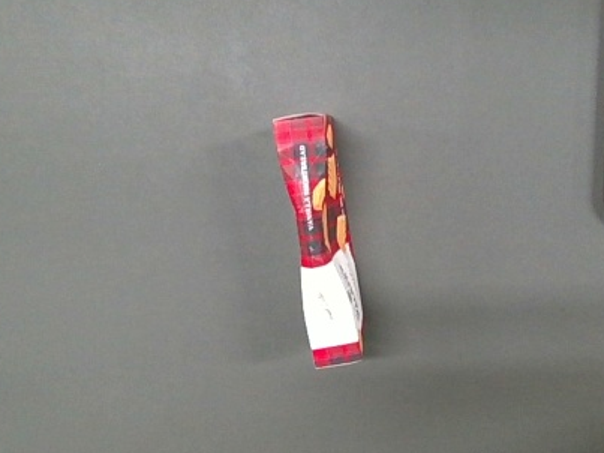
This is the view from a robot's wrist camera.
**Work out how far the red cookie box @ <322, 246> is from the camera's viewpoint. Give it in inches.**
From the look of it, the red cookie box @ <322, 246> is 19.0 inches from the camera.

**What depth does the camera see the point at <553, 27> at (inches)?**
From the look of it, the point at <553, 27> is 21.2 inches from the camera.

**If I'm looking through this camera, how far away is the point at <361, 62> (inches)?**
Measured from the camera, the point at <361, 62> is 21.9 inches away.

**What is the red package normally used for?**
It is used to hold shortbread cookies.

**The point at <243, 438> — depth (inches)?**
From where the picture was taken, the point at <243, 438> is about 24.3 inches away.

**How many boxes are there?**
One box

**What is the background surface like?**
A plain gray surface

